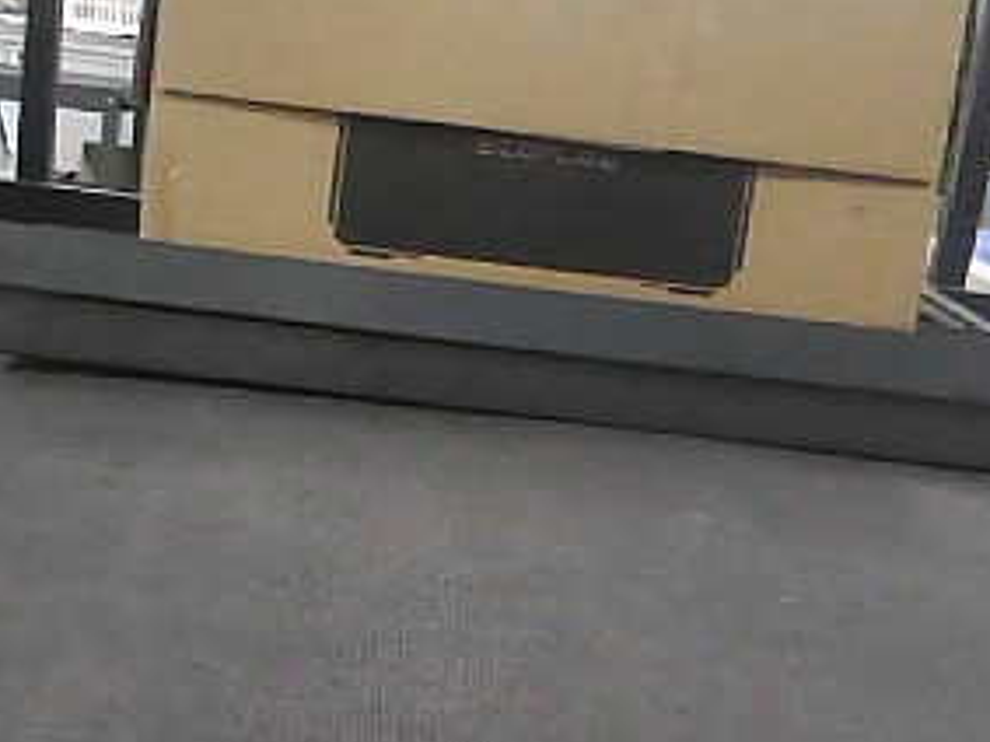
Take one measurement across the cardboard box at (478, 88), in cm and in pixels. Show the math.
Actual size ~ 44.7 cm
Edges: (157, 51), (946, 142)
Size in the image = sqrt((946 - 157)**2 + (142 - 51)**2) = 794 px
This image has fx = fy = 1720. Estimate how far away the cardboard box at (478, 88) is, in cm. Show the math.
Distance from the camera = focal length * actual size / size in the image = 1720 * 44.7 / 794 = 96.8 cm
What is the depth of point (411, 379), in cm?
98.4
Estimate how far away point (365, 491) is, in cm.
81.3
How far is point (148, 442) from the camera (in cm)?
86.1
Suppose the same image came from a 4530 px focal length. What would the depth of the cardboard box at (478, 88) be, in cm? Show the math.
Distance from the camera = focal length * actual size / size in the image = 4530 * 44.7 / 794 = 255.0 cm
